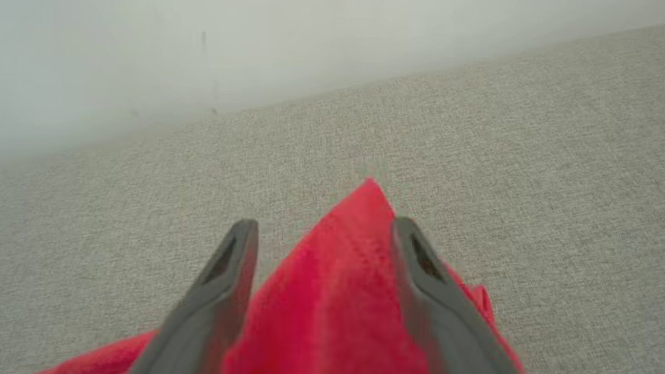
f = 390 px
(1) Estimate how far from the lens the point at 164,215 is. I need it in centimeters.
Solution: Approximately 24.2 centimeters.
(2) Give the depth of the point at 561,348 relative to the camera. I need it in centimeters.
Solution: Approximately 14.5 centimeters.
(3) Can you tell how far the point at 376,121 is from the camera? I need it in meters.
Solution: Approximately 0.267 meters.
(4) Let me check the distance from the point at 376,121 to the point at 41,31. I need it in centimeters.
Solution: Approximately 36.1 centimeters.
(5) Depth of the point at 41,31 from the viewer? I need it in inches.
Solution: Approximately 15.4 inches.
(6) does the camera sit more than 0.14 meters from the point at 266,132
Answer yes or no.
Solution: Yes.
